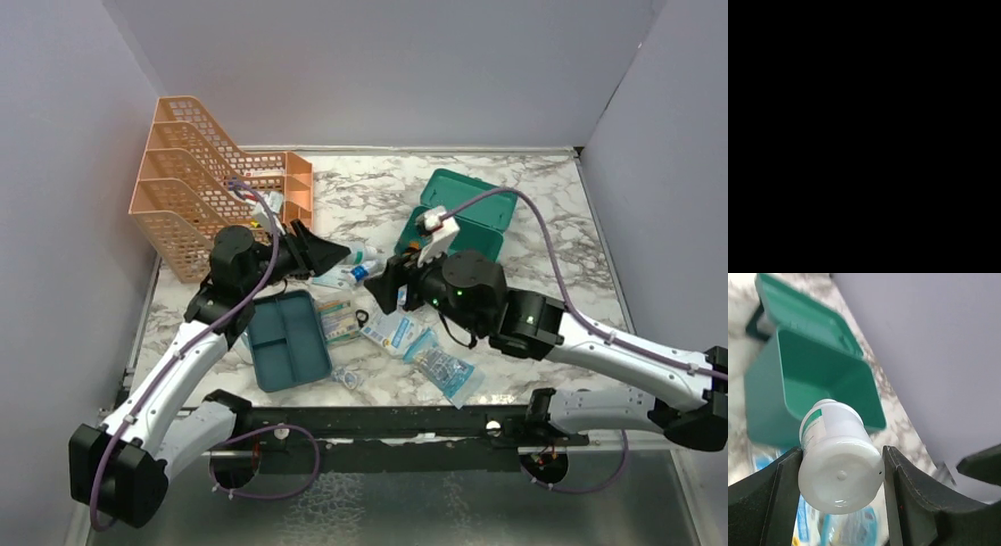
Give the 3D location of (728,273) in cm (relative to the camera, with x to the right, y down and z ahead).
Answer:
(-27.9, -27.9, 52.3)

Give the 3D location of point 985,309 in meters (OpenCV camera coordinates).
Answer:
(0.320, -0.266, 0.696)

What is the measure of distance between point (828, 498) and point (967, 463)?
0.133 m

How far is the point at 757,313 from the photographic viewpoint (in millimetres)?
454

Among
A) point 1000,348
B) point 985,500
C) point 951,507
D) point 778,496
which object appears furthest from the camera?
point 985,500

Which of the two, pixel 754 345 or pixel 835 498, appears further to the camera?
pixel 754 345

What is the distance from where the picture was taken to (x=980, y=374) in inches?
28.97

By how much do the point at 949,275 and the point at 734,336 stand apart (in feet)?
1.924

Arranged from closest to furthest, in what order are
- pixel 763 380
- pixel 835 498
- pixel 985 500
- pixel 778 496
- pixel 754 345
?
pixel 778 496 < pixel 835 498 < pixel 763 380 < pixel 754 345 < pixel 985 500

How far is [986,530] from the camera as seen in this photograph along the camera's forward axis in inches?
1.56

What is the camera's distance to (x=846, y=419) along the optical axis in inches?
5.93

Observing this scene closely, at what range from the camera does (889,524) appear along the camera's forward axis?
0.116 meters

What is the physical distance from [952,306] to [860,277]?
1.064 ft

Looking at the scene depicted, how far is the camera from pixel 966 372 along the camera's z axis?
2.473 feet

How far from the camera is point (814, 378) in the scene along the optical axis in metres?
0.536

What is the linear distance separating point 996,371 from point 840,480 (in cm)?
71.0

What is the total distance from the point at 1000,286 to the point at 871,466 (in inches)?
28.53

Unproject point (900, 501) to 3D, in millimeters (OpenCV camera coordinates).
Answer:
(13, 32, 89)

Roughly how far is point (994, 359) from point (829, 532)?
0.613m

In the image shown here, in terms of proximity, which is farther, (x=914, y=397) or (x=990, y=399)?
(x=914, y=397)

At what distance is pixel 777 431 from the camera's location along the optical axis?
0.366m

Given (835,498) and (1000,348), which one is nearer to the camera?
(835,498)

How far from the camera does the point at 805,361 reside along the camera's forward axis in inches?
18.77
